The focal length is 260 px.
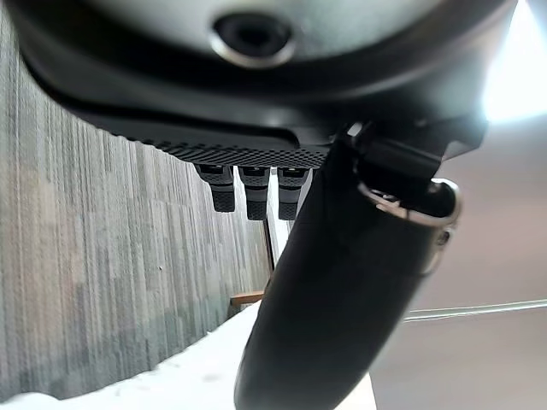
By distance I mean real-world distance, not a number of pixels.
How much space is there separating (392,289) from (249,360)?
5.2 centimetres

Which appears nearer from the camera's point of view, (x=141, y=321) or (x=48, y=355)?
(x=48, y=355)

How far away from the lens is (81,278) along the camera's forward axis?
62.7 centimetres

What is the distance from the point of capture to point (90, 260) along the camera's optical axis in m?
0.65

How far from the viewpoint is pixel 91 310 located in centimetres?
63.4

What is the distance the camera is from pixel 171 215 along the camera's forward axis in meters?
0.94

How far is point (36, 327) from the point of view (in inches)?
20.76

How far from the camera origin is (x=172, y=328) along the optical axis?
0.85m

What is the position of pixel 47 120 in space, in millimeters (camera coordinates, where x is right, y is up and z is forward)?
(-566, 226, 611)

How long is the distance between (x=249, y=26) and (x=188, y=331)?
1.04 metres

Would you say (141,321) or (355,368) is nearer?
(355,368)

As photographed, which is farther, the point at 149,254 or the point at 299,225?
the point at 149,254

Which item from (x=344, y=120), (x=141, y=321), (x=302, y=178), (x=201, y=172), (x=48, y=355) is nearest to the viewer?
(x=344, y=120)

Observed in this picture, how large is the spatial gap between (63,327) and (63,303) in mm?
52

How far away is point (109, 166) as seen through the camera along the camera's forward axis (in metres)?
0.74

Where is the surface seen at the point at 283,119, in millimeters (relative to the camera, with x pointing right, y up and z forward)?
(-1, 22, 60)

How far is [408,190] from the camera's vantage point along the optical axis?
6.4 cm

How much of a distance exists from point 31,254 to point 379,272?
2.410ft

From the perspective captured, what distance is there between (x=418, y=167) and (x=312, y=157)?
35 millimetres

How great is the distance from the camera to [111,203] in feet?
2.40

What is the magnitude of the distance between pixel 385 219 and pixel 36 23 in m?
0.08

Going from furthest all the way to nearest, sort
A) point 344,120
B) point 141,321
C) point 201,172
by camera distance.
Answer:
point 141,321
point 201,172
point 344,120

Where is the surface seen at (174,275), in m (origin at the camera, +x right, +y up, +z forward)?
(-0.387, -0.210, 0.902)
